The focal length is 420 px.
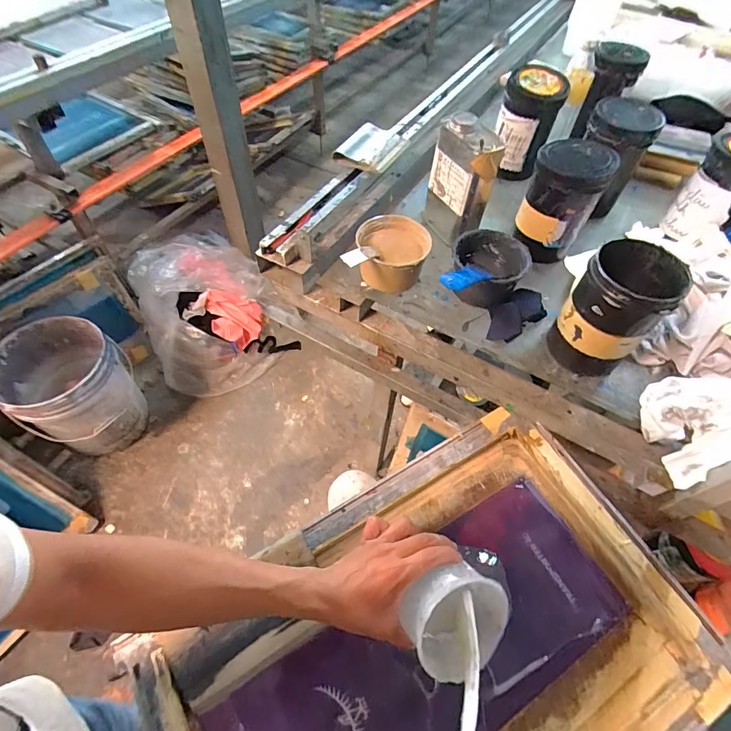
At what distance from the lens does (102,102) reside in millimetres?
1391

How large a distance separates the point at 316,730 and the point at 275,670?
0.08 metres

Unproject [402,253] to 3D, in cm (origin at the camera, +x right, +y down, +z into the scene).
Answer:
(6.0, -18.1, 68.0)

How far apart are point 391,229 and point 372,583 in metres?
0.52

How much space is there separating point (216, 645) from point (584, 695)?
44.8cm

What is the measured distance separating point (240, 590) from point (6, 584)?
17.9 cm

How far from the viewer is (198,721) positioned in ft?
1.58

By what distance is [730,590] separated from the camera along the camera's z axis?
810 millimetres

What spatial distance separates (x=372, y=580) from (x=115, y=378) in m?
1.03

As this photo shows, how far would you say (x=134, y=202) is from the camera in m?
1.78

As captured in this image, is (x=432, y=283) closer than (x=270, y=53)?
Yes

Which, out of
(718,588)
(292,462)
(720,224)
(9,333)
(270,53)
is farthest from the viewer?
(270,53)

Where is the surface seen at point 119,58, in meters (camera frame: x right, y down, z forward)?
(-0.537, -0.670, 0.914)

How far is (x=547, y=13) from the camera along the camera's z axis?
4.818 ft

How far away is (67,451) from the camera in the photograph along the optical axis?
48.63 inches

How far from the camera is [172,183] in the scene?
1.89 m

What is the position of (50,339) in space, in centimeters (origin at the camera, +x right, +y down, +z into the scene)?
(-88.3, -7.4, 117.3)

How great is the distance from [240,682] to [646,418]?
60.9 centimetres

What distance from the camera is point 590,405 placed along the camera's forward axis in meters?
0.61

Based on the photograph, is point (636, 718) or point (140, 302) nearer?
point (636, 718)

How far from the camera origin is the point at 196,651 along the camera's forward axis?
0.50m

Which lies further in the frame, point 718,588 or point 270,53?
point 270,53

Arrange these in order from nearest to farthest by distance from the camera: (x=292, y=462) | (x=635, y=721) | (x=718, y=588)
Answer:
(x=635, y=721) → (x=718, y=588) → (x=292, y=462)
